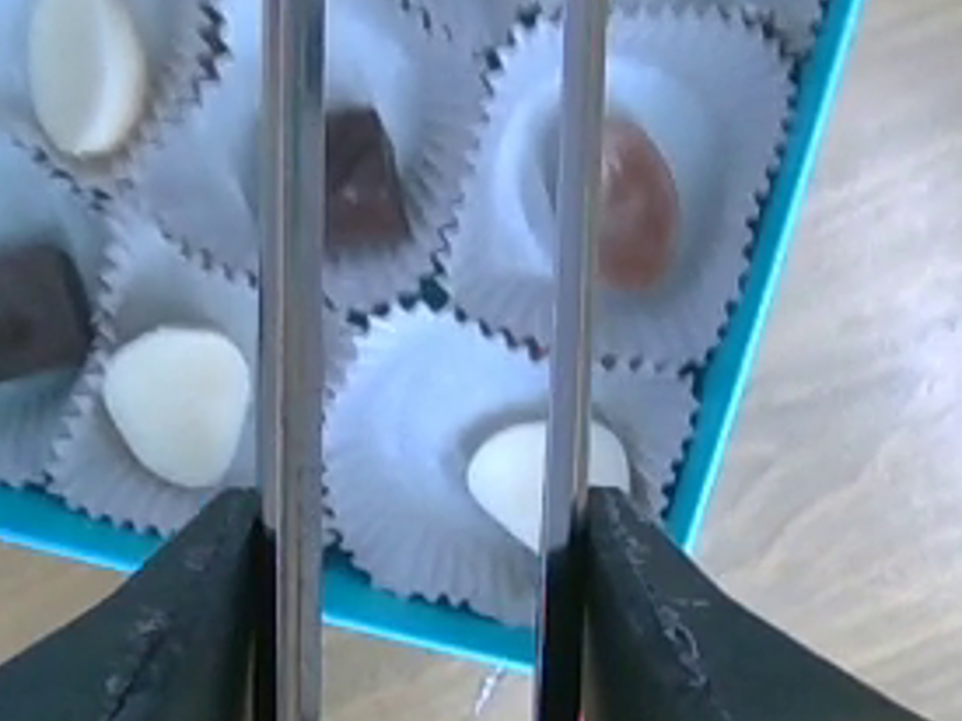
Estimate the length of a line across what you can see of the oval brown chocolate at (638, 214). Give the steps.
Actual span: about 3.2 cm
Opposite edges: (633, 289), (644, 136)
Span in pixels = sqrt((644 - 633)^2 + (289 - 136)^2) = 153 px
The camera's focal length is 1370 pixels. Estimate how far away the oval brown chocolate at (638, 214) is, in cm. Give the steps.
Depth = focal length * actual span / span in pixels = 1370 * 3.2 / 153 = 28.7 cm
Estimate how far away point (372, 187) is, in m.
0.278
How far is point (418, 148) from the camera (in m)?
0.281
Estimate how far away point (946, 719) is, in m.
0.327
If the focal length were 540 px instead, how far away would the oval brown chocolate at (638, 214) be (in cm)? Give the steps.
Depth = focal length * actual span / span in pixels = 540 * 3.2 / 153 = 11.3 cm
